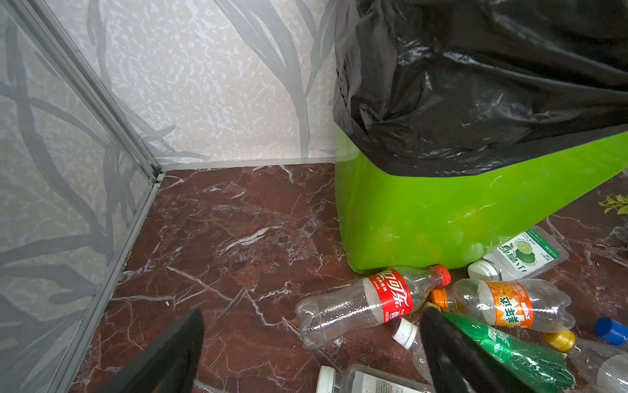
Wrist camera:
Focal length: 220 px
lens-to-red-labelled bottle near (360, 303) distance (centimeters) ... 30.8
lens-to-lime-green bin near (442, 221) distance (centimeters) ... 24.9
lens-to-spot at (316, 185) distance (centimeters) ... 50.8
lens-to-spot at (240, 217) distance (centimeters) ... 45.7
lens-to-spot at (210, 67) distance (centimeters) ... 41.2
lens-to-spot at (396, 43) distance (centimeters) ... 11.1
the spot at (495, 175) z-depth (centimeters) ... 19.1
depth of the spot at (176, 60) (centimeters) ... 39.8
